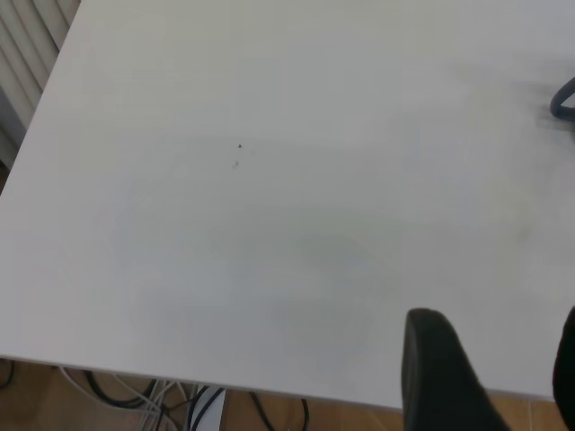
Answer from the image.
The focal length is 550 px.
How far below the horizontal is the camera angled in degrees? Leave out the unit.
63
